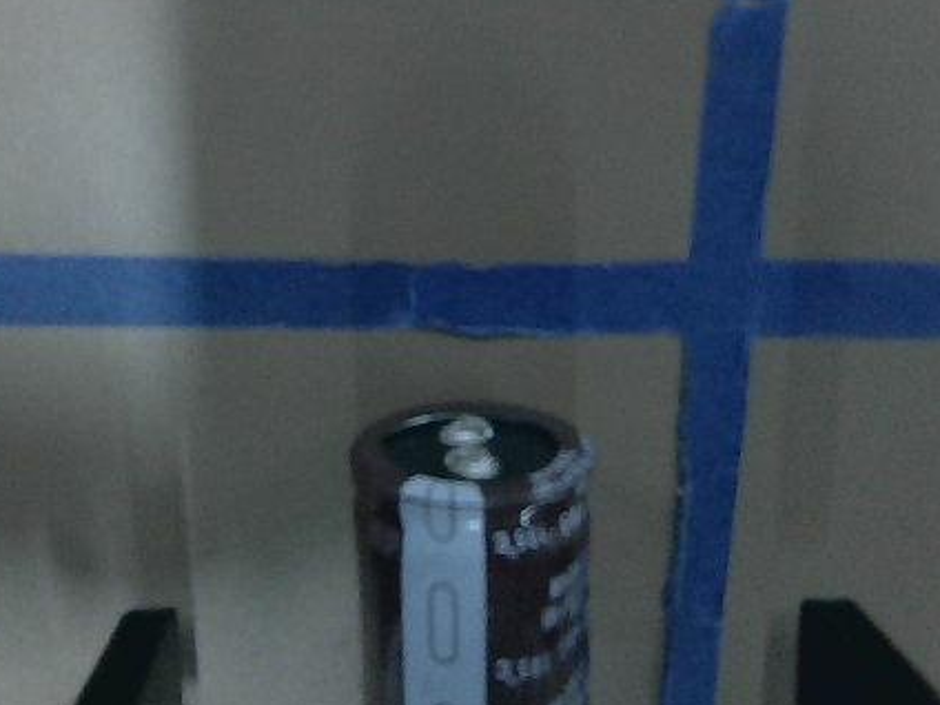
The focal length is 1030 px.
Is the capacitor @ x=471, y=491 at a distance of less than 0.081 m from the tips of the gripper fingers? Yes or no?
Yes.
